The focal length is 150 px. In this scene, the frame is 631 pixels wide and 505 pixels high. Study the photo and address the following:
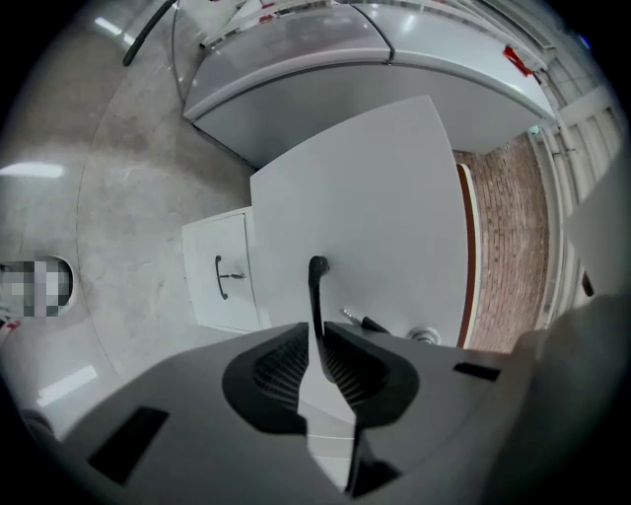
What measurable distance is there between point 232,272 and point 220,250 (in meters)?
0.067

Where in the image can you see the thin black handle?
[316,291]

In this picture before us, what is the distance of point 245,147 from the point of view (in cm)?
57.3

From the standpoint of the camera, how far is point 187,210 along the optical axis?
0.399 metres

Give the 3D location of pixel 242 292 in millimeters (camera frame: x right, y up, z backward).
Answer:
(-184, -102, -339)

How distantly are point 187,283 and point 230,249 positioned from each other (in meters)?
0.237

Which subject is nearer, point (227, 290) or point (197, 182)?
point (227, 290)

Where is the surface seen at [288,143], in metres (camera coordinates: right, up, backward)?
(-0.129, 0.498, -0.592)

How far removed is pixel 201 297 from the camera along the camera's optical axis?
377mm

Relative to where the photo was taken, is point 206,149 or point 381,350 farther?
point 206,149

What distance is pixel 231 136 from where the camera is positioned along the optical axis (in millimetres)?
480

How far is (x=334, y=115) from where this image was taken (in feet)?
1.395

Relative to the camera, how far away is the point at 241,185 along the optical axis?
0.671 metres

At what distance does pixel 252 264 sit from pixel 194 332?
1.165 feet

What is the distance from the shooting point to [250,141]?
1.765 feet

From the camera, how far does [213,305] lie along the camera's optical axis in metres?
0.368

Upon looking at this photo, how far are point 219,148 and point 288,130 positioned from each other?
319 mm
